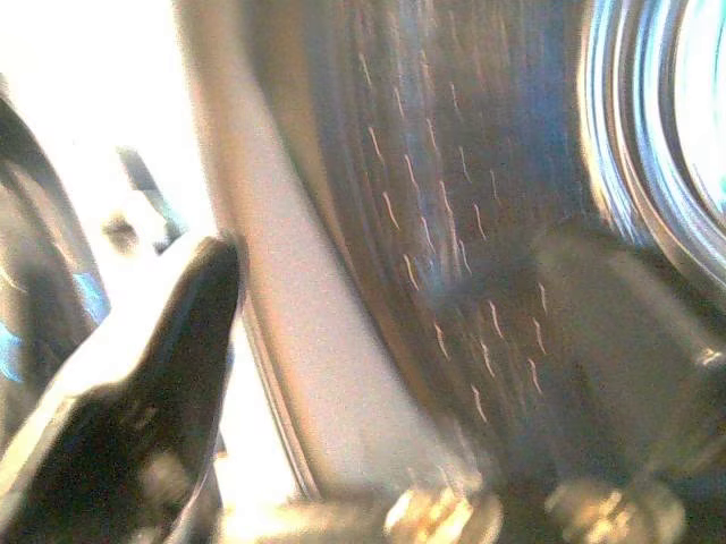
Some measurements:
Please tell me the depth of the spot at (635, 22) as seen from the camera. I need it in millimetres. A rough figure will do. Leave out the unit.
Answer: 476
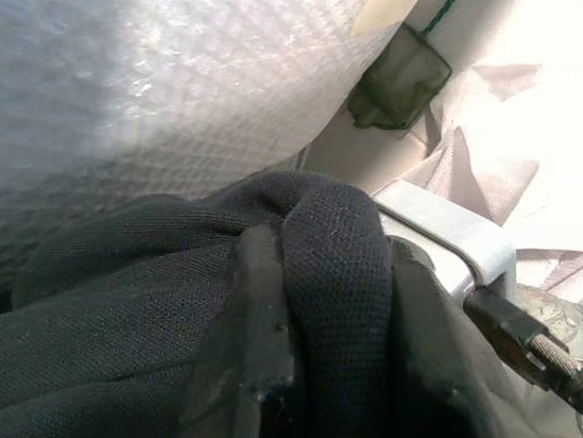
Please tell me the depth of the spot at (56, 271) as seen from the camera. I need it in millimetres. A rough figure will do. Leave out the unit.
Answer: 139
